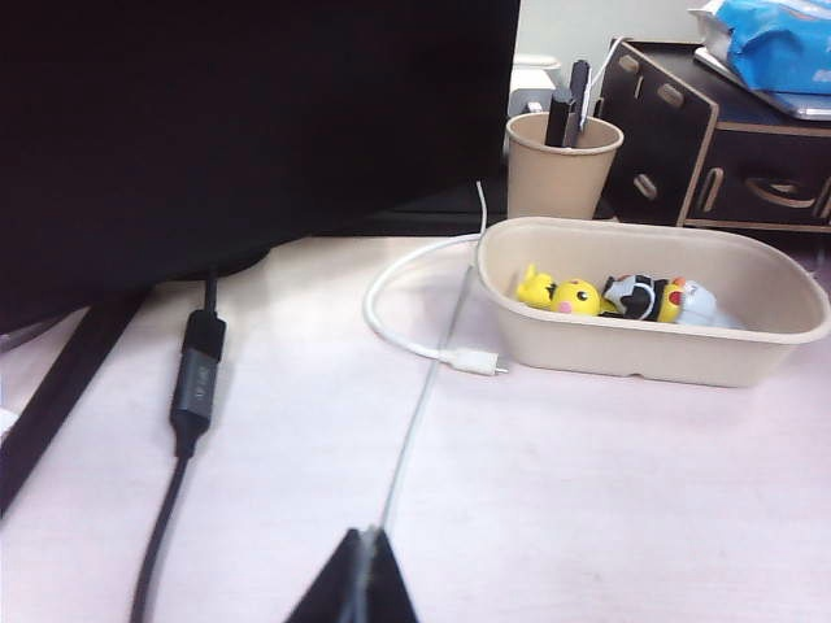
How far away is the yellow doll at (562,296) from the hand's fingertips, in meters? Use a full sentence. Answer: The yellow doll at (562,296) sits 0.268 m from the gripper's fingertips.
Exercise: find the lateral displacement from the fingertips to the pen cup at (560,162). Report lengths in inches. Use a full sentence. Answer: In the left-right direction, the pen cup at (560,162) is displaced from the claw by 3.5 in to the right.
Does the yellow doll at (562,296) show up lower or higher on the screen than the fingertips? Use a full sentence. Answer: The yellow doll at (562,296) is higher in the photo.
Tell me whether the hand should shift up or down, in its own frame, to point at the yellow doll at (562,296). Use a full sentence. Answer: In the tool frame, the vertical direction toward the yellow doll at (562,296) is down.
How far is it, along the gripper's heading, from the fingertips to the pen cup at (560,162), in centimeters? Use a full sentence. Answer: The approach-axis offset between the TCP and the pen cup at (560,162) is 30.1 cm.
